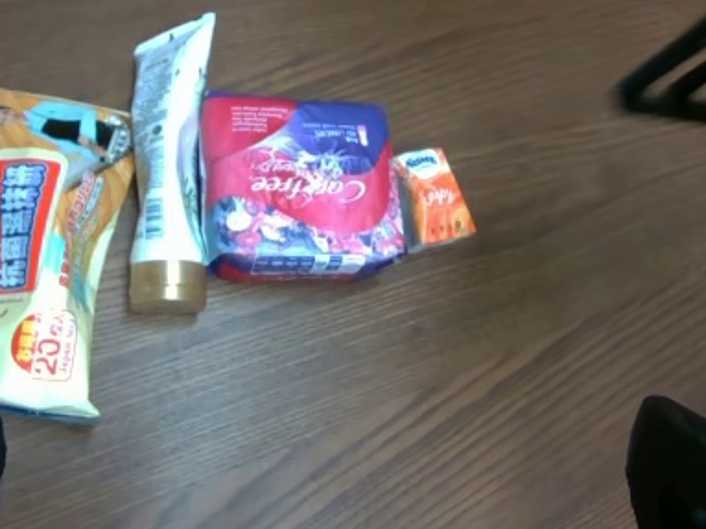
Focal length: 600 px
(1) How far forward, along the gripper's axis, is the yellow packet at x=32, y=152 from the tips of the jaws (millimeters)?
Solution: 278
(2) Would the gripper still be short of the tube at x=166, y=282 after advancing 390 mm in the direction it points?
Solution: No.
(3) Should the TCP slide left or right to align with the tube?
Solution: left
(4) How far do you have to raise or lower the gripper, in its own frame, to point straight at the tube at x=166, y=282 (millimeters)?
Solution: down by 120
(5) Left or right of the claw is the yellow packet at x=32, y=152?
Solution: left
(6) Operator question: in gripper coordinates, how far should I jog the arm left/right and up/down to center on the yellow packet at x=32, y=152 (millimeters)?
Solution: left by 169, then down by 54
